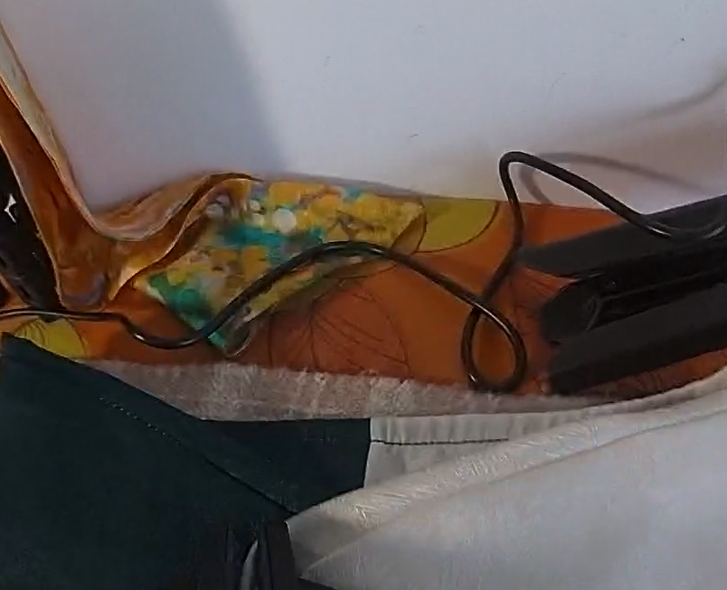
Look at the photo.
Tell me the distance from the camera to the cream-and-green cloth seen at 569,574. Give it in mm. Number only.

102

Depth of the surface at 10,51 from the viewer? Give it in mm. Number only.

130

is the camera less than 100 millimetres away from the surface at 32,169

no

How long would a straight line from the surface at 10,51 to the cream-and-green cloth seen at 569,574 be? Give it in mm. Number only.

200

Between the surface at 10,583 and the surface at 265,185, which is nearer the lens?

surface at 10,583

Tell me: the surface at 546,406 or the surface at 250,327, which is nearer the camera?

surface at 546,406

How long would a straight line from the surface at 648,93 to the surface at 10,583 be? Give it in mm. Number only.

220

